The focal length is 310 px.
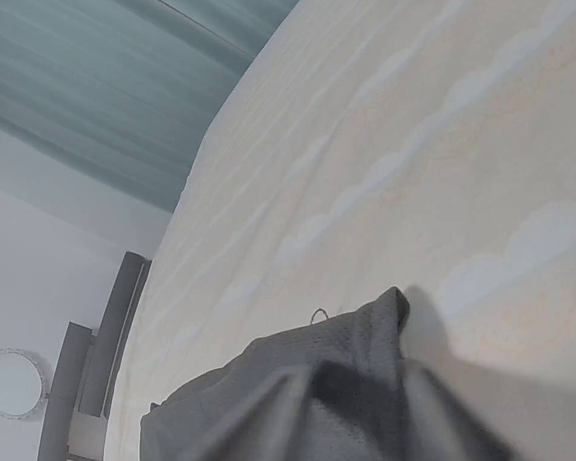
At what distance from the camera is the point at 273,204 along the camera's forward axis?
260mm

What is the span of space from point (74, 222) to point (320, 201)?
260.4 centimetres

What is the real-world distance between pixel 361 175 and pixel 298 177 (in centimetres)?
8.1

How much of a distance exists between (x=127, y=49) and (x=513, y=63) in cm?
189.6

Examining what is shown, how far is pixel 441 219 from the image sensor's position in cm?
10.5

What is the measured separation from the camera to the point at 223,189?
481mm

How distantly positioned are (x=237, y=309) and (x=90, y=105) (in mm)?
2171

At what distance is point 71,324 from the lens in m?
1.936

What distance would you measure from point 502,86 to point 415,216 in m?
0.065

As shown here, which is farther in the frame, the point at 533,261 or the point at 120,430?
the point at 120,430

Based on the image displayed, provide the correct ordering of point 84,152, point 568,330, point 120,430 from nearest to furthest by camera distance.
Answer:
1. point 568,330
2. point 120,430
3. point 84,152

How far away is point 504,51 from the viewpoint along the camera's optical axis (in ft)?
0.327

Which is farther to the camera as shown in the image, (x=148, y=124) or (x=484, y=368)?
(x=148, y=124)

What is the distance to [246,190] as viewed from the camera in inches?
14.12

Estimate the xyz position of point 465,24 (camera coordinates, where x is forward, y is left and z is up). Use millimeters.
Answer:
(128, -92, 111)

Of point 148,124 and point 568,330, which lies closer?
point 568,330

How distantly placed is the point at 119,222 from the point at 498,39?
2720 mm

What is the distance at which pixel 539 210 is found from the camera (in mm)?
73

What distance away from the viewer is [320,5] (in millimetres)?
515

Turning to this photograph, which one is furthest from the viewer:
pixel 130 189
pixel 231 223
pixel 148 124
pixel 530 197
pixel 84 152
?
pixel 130 189

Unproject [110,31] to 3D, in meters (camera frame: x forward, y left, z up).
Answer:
(1.373, 0.980, 1.003)

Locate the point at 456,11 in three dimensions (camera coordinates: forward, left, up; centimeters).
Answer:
(13.8, -9.4, 12.9)

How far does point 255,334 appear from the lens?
201 mm
